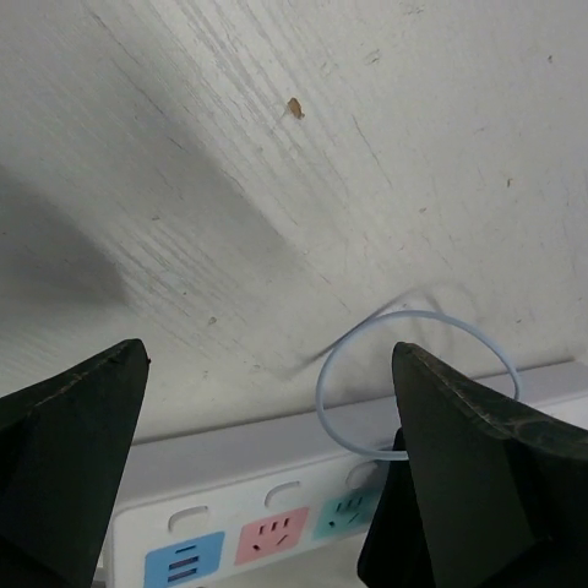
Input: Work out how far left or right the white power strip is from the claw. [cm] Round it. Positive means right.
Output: -2
